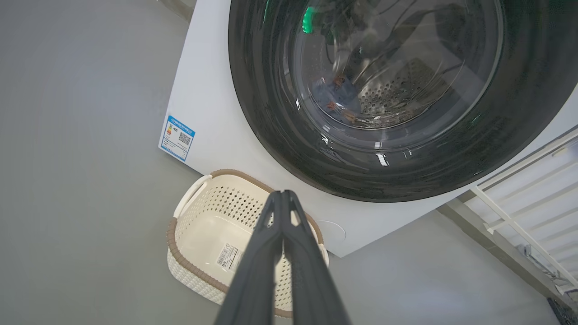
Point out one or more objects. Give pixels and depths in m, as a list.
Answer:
- white railing (519,216): 1.086 m
- cream basket (203,225): 0.500 m
- light-blue clothes (339,94): 0.388 m
- white washing machine (212,112): 0.436 m

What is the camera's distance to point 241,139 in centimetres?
45.7

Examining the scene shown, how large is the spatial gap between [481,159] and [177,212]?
1.579 ft

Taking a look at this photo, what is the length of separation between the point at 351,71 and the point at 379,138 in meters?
0.13

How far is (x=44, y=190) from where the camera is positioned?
1.245 feet

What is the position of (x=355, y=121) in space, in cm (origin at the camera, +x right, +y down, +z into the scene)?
(12.4, -6.6, 40.5)

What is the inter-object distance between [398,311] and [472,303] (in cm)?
51.6

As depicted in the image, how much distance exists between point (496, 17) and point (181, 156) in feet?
2.00

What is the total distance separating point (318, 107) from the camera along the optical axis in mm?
401

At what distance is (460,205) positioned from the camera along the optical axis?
1.28 meters

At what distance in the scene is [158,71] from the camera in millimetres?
728

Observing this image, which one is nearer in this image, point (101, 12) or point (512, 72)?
point (512, 72)

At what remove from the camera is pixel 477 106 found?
315mm

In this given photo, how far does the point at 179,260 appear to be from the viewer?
31.7cm

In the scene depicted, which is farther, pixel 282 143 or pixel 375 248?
pixel 375 248

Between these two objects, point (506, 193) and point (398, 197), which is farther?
point (506, 193)

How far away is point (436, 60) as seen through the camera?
0.32 meters

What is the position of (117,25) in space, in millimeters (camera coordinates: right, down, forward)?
(-606, -473, 760)
